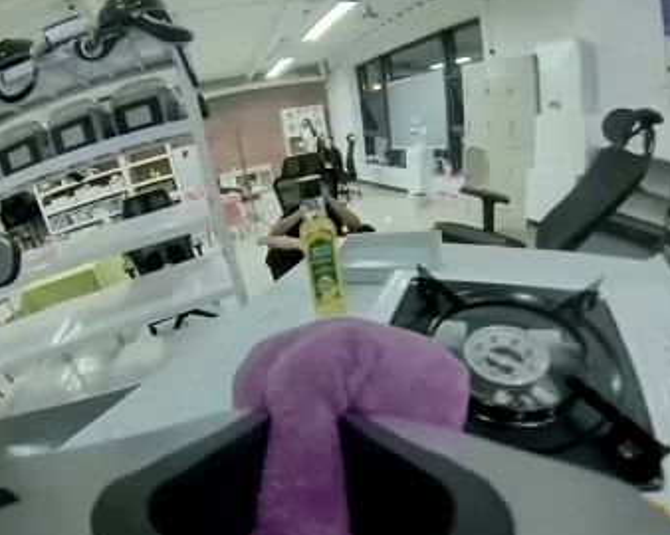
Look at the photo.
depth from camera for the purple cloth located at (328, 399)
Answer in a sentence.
In this image, the depth of the purple cloth located at (328, 399) is roughly 9.7 cm.
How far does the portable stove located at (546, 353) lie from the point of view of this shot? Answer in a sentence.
Along the camera's viewing axis, the portable stove located at (546, 353) is 21.0 cm out.
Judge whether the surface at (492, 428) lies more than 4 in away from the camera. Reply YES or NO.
YES
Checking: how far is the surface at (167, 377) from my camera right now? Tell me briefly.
The surface at (167, 377) sits 35.8 cm from the camera.
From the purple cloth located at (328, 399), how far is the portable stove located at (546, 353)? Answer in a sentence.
The 3D distance between the purple cloth located at (328, 399) and the portable stove located at (546, 353) comes to 20.6 cm.
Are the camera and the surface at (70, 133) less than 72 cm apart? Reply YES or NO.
NO
